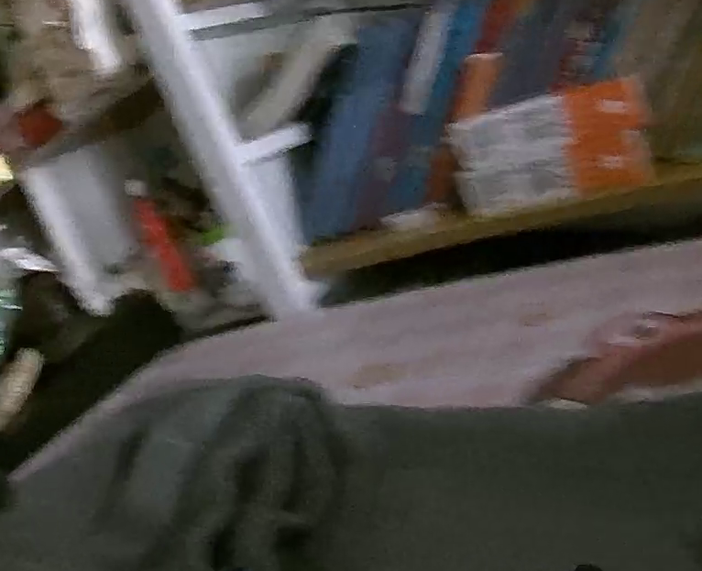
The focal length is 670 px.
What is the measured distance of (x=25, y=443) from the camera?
63.1cm

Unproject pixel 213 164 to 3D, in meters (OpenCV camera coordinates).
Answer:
(-0.130, -0.117, 0.634)

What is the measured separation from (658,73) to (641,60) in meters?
0.016

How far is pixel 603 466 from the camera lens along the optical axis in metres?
0.210

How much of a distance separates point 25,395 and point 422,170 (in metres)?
0.478

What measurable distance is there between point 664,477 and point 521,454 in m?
0.063

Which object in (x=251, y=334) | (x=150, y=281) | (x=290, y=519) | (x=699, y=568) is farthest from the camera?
(x=150, y=281)

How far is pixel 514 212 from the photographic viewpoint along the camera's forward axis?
1.754 ft

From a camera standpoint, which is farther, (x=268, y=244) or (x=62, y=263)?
(x=62, y=263)

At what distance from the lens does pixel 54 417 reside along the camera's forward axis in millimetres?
661

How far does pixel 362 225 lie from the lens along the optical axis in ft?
2.240

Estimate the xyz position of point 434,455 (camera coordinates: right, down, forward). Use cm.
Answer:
(3.4, 6.9, 27.3)

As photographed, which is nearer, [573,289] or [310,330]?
[573,289]

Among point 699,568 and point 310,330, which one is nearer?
point 699,568

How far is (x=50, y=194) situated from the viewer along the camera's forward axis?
36.59 inches

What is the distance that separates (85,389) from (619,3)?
0.633 metres

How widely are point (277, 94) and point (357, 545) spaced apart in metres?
0.470

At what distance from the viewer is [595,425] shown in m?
0.223

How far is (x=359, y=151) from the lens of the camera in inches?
25.91

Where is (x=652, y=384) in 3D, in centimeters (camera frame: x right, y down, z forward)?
(13.7, 4.2, 28.9)

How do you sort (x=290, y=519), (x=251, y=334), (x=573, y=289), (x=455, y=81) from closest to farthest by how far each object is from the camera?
(x=290, y=519), (x=573, y=289), (x=455, y=81), (x=251, y=334)

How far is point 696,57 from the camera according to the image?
0.459m

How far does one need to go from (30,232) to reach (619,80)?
2.858 feet
